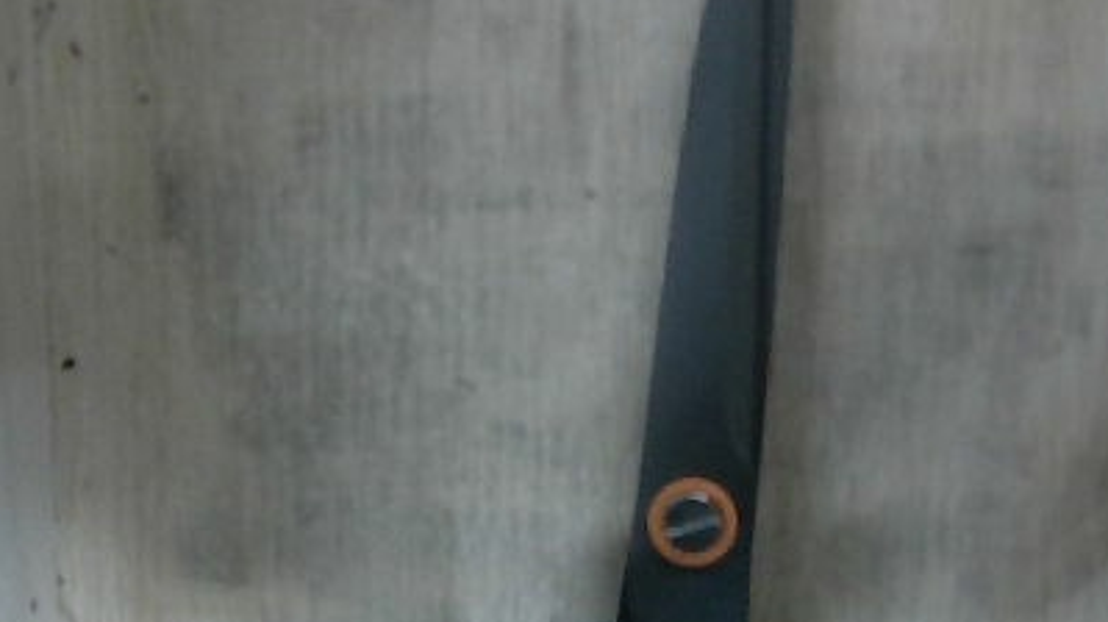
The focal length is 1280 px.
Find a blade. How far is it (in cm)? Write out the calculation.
Pixel: (712, 345)
Edge pixels: (668, 256), (773, 264)
Span in pixels = sqrt((773 - 668)**2 + (264 - 256)**2) = 105 px
Actual span ~ 1.2 cm
Distance = focal length * actual span / span in pixels = 1280 * 1.2 / 105 = 14.6 cm
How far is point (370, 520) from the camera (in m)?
0.158
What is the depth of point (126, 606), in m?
0.161
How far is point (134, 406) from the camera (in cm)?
15.8
